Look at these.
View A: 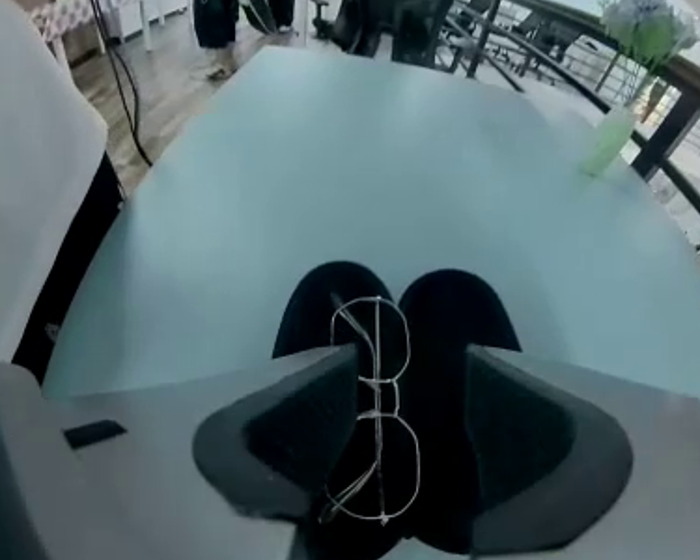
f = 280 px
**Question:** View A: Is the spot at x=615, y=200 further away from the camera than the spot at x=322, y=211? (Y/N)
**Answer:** Y

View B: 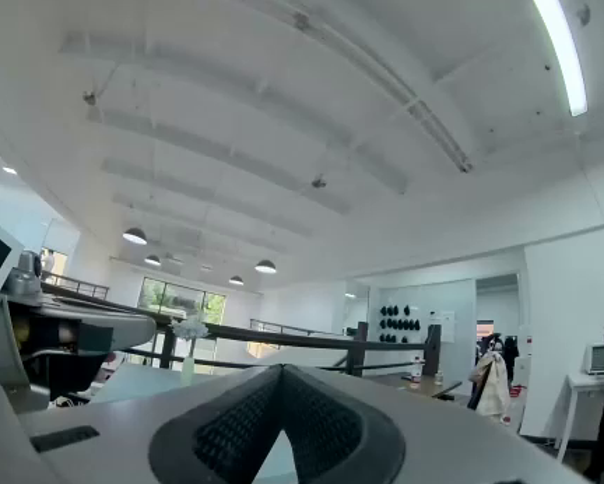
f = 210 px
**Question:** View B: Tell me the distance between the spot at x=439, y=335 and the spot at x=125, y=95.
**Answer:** 5649 mm

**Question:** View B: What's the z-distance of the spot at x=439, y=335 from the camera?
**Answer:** 2469 mm

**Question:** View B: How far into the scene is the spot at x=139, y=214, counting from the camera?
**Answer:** 5113 mm

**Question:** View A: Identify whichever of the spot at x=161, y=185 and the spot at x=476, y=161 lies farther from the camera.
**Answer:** the spot at x=476, y=161

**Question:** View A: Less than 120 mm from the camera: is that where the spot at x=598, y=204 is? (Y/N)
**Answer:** N

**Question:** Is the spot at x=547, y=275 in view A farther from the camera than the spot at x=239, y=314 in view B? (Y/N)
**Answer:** N

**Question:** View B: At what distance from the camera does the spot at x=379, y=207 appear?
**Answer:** 4010 mm

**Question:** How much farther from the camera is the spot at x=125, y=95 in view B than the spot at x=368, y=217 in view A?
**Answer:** 1971 mm

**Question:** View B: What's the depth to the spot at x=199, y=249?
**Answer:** 6807 mm

